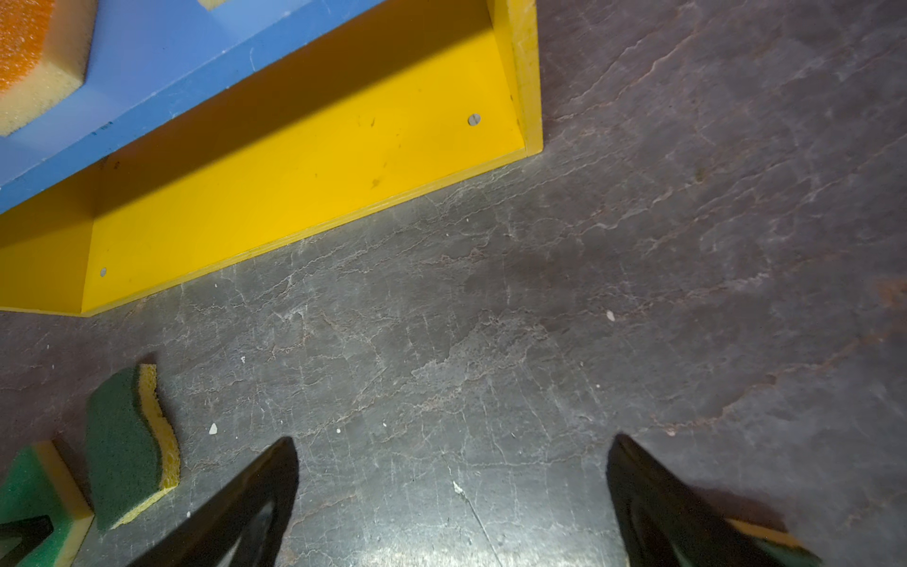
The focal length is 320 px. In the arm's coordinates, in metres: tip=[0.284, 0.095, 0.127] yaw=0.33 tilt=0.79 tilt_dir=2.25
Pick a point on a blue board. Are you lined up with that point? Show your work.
Blue board: at (171, 52)
Going straight down, the gripper lands at: (510, 414)
Error right in the image ≈ -0.119 m
Error up in the image ≈ 0.151 m
Image right, in the arm's axes = (cos(yaw), sin(yaw)) = (cos(0.33), sin(0.33)) = (0.946, 0.324)
Image up, in the arm's axes = (-sin(yaw), cos(yaw)) = (-0.324, 0.946)
Move = error right × image right + error up × image up = -0.119 × (0.946, 0.324) + 0.151 × (-0.324, 0.946) = (-0.161, 0.104) m
Goal = tip + move = (0.284, 0.095) + (-0.161, 0.104) = (0.123, 0.199) m
Distance to move = √((-0.161)² + 0.104²) = 0.192 m
Lined up (within 0.02 m)? 0.192 ≥ 0.02, so no
